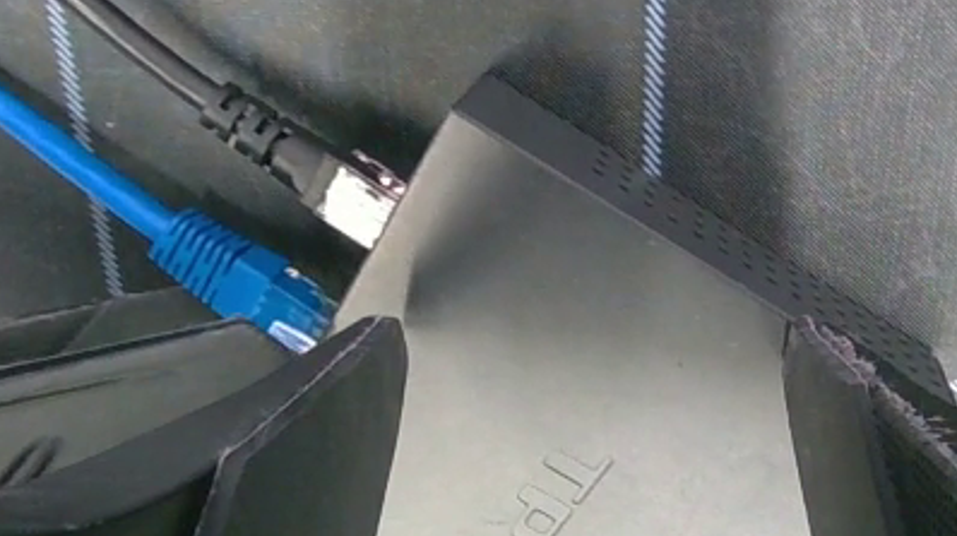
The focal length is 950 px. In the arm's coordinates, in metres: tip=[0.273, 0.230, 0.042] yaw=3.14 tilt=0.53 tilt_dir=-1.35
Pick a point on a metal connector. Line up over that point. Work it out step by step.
Metal connector: pixel (357, 193)
Where the gripper would land: (594, 338)
Gap right in the image ≈ -0.042 m
Gap up in the image ≈ 0.020 m
Image right, in the arm's axes = (cos(yaw), sin(yaw)) = (cos(3.14), sin(3.14)) = (-1.000, 0.002)
Image up, in the arm's axes = (-sin(yaw), cos(yaw)) = (-0.002, -1.000)
Move = gap right × image right + gap up × image up = -0.042 × (-1.000, 0.002) + 0.020 × (-0.002, -1.000) = (0.042, -0.020) m
New position = tip + move = (0.273, 0.230) + (0.042, -0.020) = (0.315, 0.210) m
Length of the move = √(0.042² + (-0.020)²) = 0.047 m
Already lined up (within 0.02 m)? 0.047 ≥ 0.02, so no
